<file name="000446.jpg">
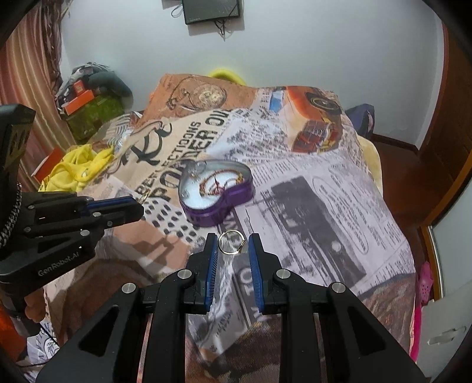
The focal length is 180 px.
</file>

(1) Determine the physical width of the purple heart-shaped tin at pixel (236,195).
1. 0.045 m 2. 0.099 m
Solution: 2
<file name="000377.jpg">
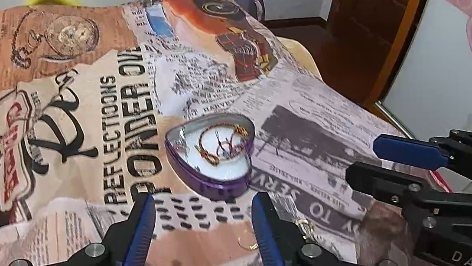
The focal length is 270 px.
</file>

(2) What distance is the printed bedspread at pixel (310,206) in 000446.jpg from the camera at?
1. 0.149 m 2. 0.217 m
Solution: 2
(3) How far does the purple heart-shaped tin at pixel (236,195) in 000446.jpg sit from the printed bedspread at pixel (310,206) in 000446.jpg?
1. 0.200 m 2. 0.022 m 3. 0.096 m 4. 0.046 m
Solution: 3
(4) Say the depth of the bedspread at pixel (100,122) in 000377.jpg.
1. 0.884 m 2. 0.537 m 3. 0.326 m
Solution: 3
